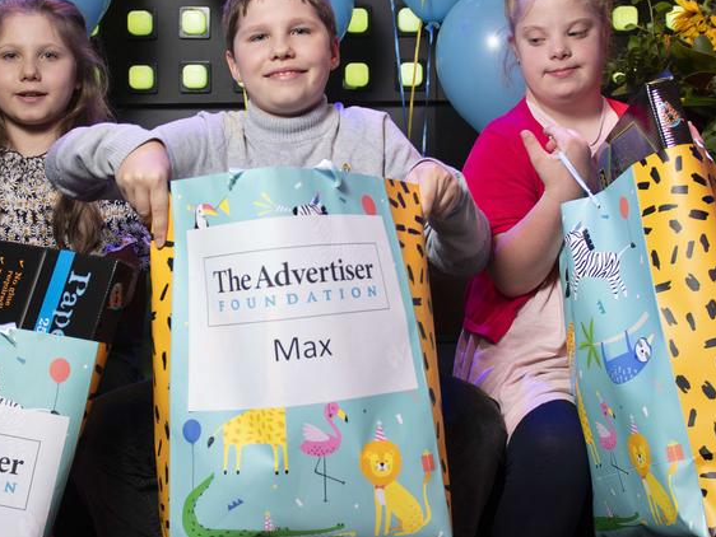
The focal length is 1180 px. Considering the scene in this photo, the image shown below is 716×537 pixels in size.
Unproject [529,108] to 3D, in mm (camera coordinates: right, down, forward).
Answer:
(213, -198, 1488)

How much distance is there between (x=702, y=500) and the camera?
1045 mm

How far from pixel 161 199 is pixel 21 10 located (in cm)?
61

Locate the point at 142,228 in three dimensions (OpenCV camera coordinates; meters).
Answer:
(-0.29, -0.05, 1.57)

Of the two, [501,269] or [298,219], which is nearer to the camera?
[298,219]

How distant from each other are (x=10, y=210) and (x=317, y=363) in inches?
27.5

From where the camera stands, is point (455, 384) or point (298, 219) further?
point (455, 384)

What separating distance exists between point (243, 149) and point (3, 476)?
0.52 m

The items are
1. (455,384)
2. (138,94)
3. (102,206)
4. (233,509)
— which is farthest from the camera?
(138,94)

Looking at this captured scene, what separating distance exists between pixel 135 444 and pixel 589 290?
1.64 feet

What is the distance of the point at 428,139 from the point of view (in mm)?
2677

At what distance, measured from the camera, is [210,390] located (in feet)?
3.28

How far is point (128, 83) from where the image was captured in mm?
2628

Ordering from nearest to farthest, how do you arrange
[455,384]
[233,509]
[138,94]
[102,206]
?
1. [233,509]
2. [455,384]
3. [102,206]
4. [138,94]

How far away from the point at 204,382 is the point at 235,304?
0.24ft

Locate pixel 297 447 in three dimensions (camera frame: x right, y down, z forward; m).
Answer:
(-0.05, 0.15, 0.99)

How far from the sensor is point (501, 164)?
1.43 m

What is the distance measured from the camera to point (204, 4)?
2.63 m

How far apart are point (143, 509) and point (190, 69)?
156cm

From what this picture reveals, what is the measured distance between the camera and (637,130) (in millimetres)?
1189

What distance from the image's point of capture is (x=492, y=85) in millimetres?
2112

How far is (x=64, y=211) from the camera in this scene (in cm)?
152

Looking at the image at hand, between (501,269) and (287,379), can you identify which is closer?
(287,379)
